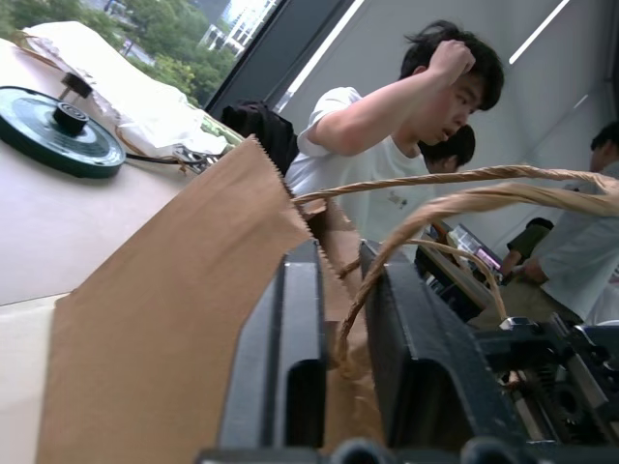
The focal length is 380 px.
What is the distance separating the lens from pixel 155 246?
0.18 meters

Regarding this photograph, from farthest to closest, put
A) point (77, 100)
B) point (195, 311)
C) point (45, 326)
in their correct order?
point (77, 100) → point (45, 326) → point (195, 311)

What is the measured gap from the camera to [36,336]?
0.19m

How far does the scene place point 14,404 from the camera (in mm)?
160

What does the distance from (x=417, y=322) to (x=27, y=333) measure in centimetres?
20.5

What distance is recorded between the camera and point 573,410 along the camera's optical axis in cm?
14.0

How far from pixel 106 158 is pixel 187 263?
276 mm

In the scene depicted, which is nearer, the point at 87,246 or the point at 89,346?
the point at 89,346

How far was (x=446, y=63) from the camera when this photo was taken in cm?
73.7

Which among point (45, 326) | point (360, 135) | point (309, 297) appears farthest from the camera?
point (360, 135)

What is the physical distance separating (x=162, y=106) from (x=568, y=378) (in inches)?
18.85

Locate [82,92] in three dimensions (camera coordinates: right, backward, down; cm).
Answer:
(-26.1, -43.1, -16.6)

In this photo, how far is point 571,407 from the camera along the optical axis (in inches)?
5.57

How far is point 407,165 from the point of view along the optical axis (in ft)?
3.05

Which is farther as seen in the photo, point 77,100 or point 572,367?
point 77,100

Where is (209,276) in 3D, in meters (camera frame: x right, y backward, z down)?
(-0.038, -0.146, 0.016)

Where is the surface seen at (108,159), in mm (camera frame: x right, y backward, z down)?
(-198, -372, -75)

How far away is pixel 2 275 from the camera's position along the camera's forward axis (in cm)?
20.6

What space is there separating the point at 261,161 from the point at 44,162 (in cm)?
26.0

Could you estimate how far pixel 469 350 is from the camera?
65 mm

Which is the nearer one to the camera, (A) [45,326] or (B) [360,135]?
(A) [45,326]

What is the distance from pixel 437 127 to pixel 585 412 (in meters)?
0.83

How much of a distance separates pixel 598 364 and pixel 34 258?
0.960 feet
